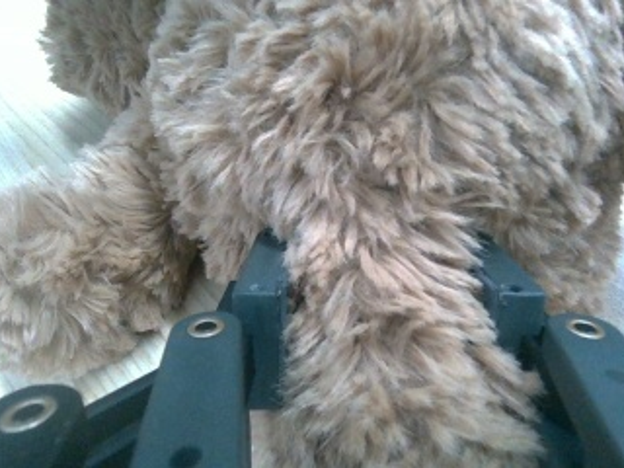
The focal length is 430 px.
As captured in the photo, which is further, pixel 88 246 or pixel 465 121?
pixel 88 246

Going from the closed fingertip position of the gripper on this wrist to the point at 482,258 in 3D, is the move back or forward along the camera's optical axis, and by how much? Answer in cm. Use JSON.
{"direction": "back", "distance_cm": 3.1}

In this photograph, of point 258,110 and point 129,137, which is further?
point 129,137

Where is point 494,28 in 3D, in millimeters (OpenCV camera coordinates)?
(32, -36, 73)

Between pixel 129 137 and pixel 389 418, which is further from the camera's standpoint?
pixel 129 137

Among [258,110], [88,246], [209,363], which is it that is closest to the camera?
[209,363]

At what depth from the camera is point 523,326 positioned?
72 millimetres

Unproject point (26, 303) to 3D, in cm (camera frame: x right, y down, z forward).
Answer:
(-6.7, 1.6, 10.3)

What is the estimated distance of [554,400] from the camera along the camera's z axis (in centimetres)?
6.7

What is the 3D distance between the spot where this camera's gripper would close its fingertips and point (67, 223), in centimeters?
7.8

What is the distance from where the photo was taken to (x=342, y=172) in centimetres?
8.0

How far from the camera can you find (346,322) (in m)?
0.074

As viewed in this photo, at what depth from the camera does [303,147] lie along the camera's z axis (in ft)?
0.263

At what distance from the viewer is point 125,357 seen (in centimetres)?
12.0

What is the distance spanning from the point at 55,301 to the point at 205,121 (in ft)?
0.189

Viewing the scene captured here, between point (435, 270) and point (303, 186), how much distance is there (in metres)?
0.029

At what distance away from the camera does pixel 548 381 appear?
0.068 metres

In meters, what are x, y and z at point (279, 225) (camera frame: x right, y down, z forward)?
(-0.006, -0.002, 0.084)

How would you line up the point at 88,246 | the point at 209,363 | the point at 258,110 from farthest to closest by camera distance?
the point at 88,246 → the point at 258,110 → the point at 209,363

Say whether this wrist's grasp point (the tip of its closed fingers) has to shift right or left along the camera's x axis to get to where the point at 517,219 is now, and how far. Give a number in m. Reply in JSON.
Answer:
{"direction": "right", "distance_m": 0.028}

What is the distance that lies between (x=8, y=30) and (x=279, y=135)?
0.351m

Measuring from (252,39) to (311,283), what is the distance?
4.8 centimetres

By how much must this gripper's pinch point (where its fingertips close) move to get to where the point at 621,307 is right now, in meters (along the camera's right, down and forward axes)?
(0.090, 0.018, 0.026)

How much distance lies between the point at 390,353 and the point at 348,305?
1.1cm

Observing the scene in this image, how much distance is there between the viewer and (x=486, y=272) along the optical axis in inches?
3.02

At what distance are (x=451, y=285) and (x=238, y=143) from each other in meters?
0.050

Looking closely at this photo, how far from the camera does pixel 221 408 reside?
55 mm
